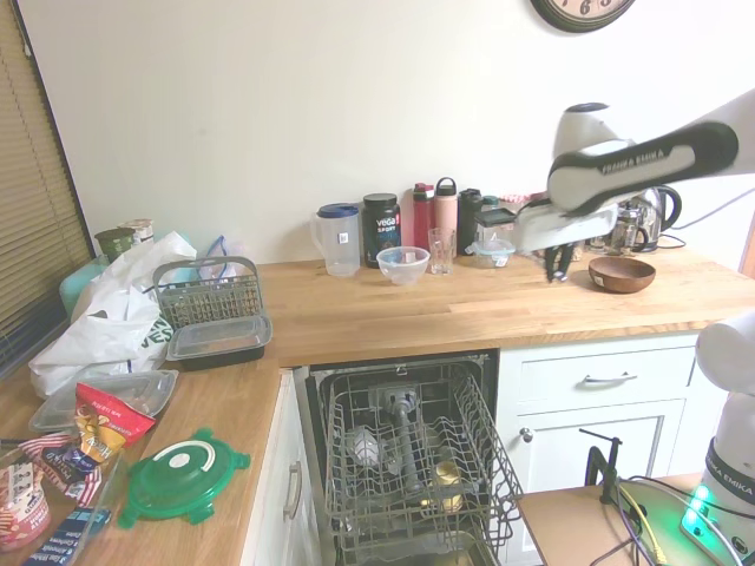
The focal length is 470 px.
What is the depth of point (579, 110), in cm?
74.3
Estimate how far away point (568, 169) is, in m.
0.694
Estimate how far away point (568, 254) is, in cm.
91.4
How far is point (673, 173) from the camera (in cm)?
59.2
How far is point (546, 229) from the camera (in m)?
0.859
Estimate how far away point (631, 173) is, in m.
0.625
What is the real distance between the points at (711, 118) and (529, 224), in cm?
32.3
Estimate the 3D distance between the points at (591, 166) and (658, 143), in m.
0.088
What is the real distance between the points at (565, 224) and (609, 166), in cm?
22.9
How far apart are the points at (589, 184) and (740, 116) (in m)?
0.182
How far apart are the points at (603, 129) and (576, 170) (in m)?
0.112
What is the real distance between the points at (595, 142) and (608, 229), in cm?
21.5
